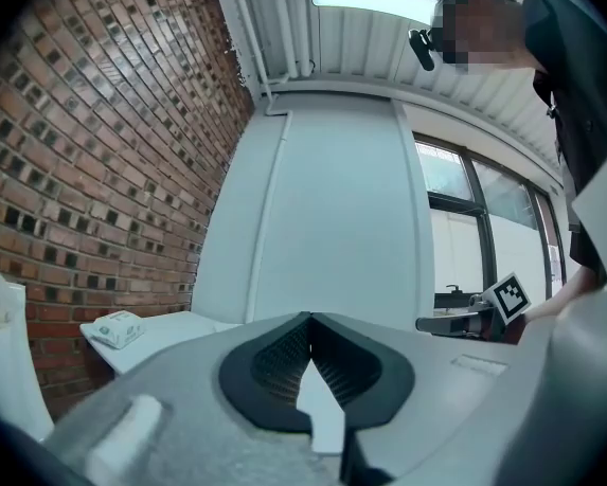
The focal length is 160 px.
Which is at less depth: pixel (342, 221) or pixel (255, 135)? Pixel (342, 221).
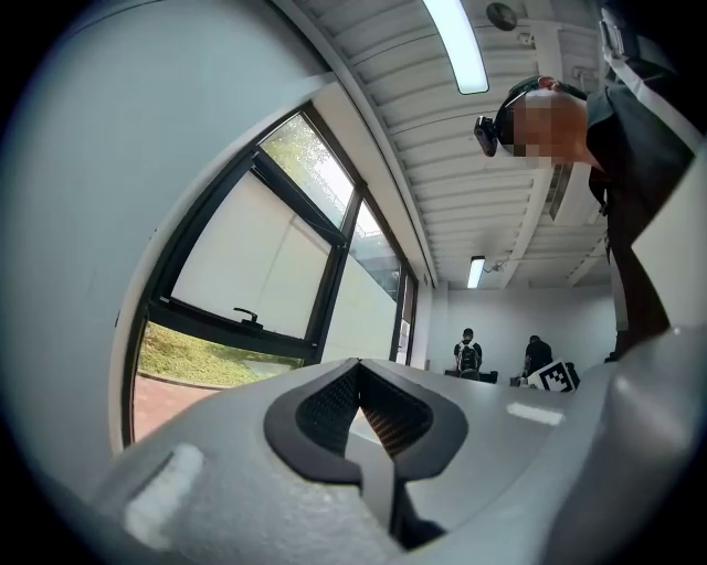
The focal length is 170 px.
Which is at less depth: pixel (294, 215) or pixel (491, 328)? Pixel (294, 215).
